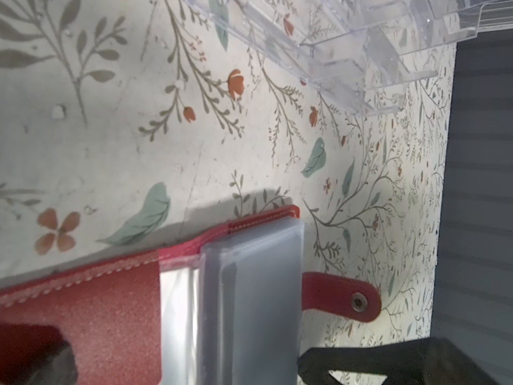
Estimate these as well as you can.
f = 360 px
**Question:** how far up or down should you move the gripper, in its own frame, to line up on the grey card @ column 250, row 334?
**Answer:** 33 mm down.

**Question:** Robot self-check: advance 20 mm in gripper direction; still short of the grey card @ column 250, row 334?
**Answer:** Yes.

